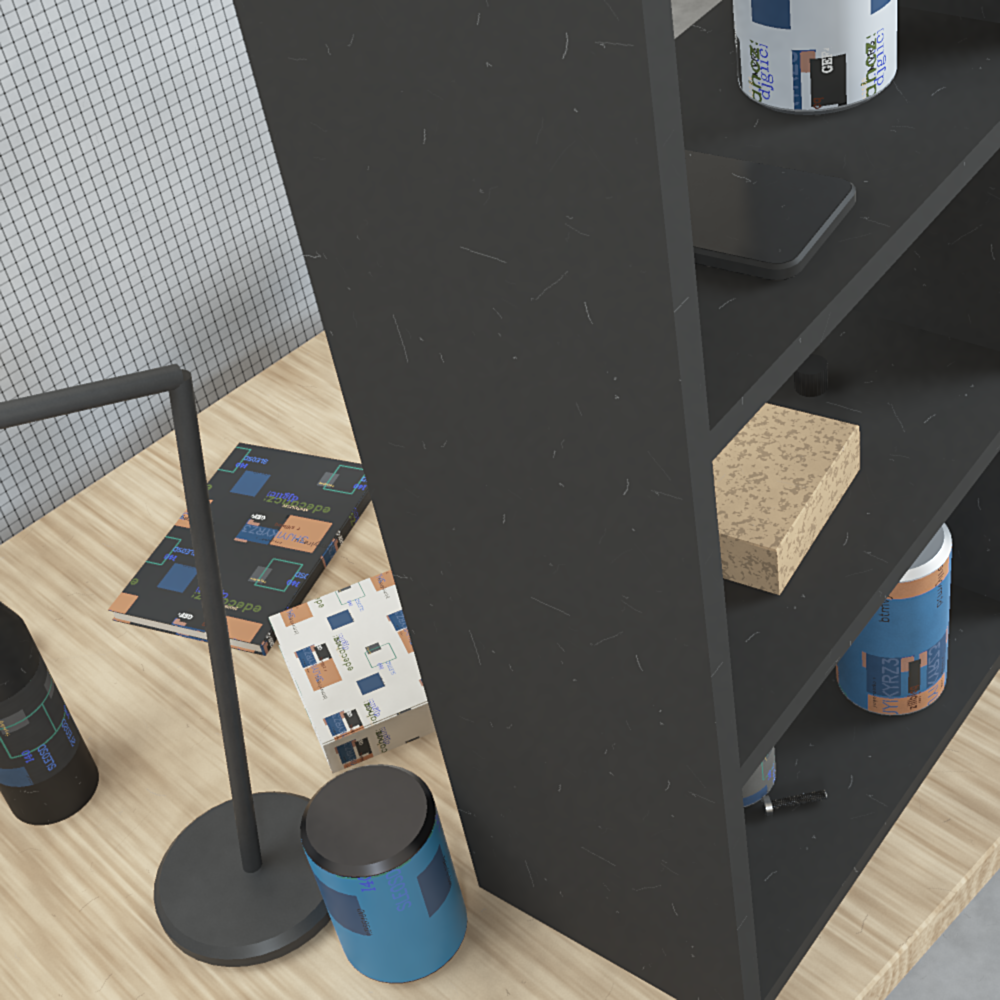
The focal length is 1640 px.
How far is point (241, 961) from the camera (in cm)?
93.5
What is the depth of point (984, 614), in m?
1.037
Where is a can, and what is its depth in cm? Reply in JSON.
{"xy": [385, 872], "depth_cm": 85.0}
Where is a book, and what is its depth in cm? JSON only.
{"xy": [257, 544], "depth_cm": 120.0}
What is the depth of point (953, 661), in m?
1.013
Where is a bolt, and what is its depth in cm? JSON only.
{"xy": [791, 801], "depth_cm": 94.5}
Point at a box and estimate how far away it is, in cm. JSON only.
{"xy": [779, 491], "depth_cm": 81.6}
